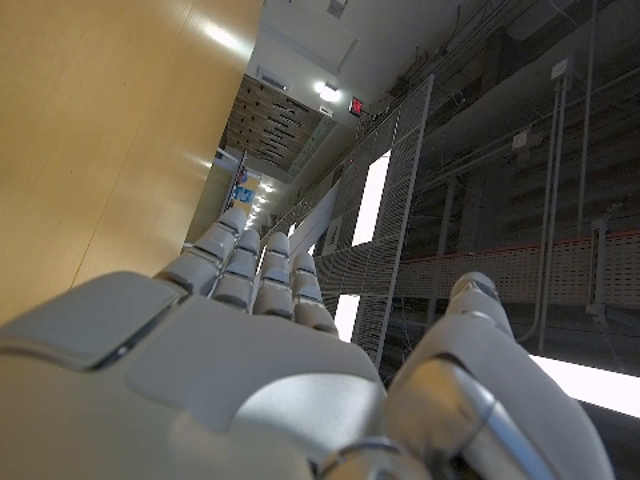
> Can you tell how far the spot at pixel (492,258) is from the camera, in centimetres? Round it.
226 centimetres or so.
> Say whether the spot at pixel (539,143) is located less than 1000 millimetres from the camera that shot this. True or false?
false
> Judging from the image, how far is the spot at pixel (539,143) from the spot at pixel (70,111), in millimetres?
Close to 2987 millimetres.
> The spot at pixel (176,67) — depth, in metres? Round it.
Its depth is about 0.55 metres.
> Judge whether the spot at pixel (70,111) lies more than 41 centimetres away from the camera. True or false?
false
